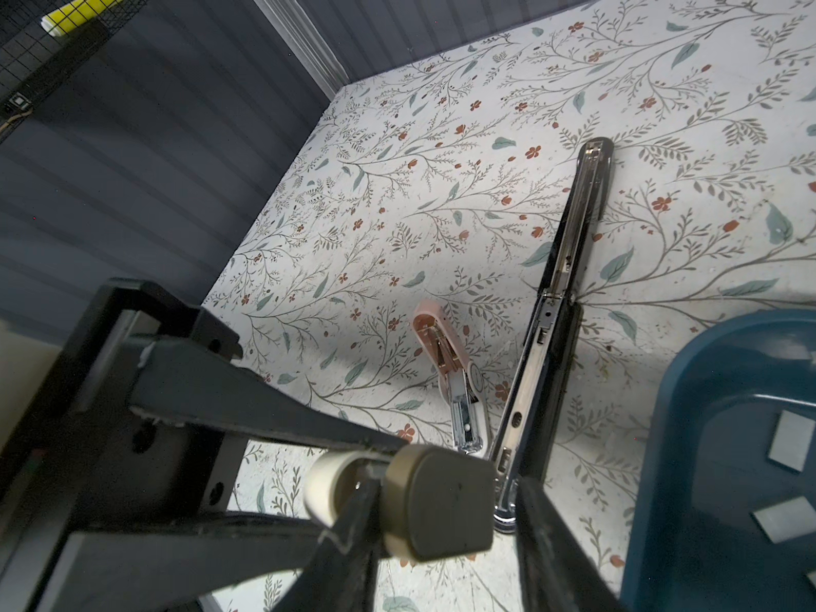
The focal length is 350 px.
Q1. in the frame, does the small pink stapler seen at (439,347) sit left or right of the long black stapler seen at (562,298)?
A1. left

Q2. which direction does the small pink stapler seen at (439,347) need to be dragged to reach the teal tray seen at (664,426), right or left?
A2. right

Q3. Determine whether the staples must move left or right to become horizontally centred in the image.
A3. left

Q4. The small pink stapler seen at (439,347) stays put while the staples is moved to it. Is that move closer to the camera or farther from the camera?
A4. farther

